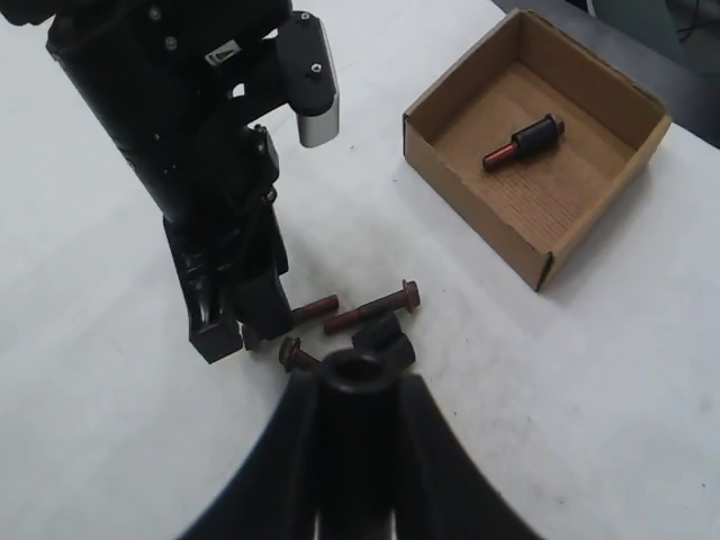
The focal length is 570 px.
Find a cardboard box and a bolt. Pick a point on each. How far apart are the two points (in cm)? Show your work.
Cardboard box: at (533, 208), depth: about 39.5 cm
Bolt: at (406, 298), depth: about 36.9 cm
Offset across the image: about 10.8 cm
Depth offset = 39.5 - 36.9 = 2.6 cm
Total distance = sqrt(offset across the image^2 + depth offset^2) = sqrt(10.8^2 + 2.6^2) = 11.1 cm
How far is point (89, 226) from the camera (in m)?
0.418
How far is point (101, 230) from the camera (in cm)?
41.6
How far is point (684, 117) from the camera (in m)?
0.414
